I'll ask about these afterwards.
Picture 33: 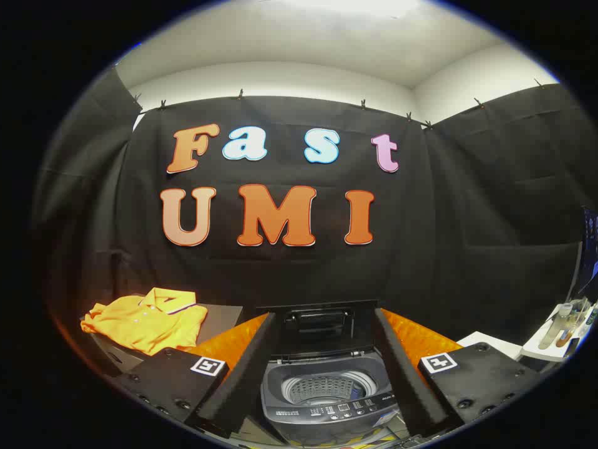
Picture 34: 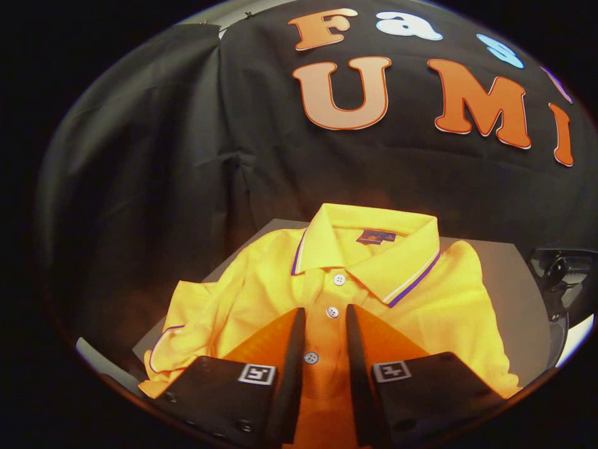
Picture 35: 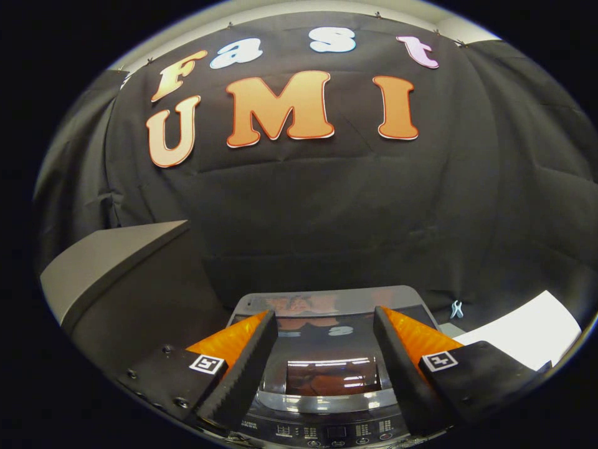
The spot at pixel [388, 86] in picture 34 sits 463 mm from the camera.
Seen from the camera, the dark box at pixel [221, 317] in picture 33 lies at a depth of 440 mm.
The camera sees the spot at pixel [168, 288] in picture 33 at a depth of 936 mm.
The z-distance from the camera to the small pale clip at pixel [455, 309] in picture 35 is 864 mm.
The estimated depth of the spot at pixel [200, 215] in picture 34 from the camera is 713 mm.
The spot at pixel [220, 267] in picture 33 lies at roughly 961 mm from the camera.
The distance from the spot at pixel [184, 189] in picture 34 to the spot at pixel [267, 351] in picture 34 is 717 mm.
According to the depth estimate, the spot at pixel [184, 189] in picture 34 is 642 mm from the camera.
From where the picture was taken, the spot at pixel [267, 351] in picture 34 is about 84 mm away.
